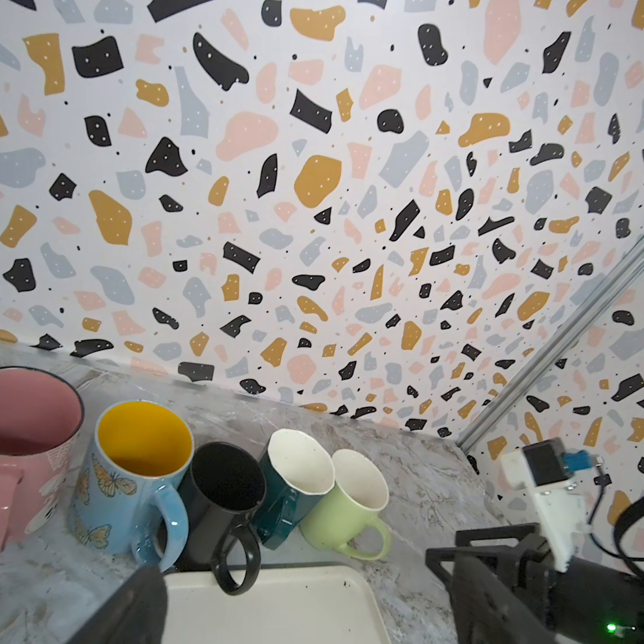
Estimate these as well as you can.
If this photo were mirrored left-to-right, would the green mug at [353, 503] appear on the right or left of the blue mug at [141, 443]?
left
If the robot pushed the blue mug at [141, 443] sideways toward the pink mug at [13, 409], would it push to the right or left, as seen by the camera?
left
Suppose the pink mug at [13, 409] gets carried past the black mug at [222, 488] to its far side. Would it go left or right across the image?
right
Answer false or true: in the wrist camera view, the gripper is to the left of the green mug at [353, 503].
true
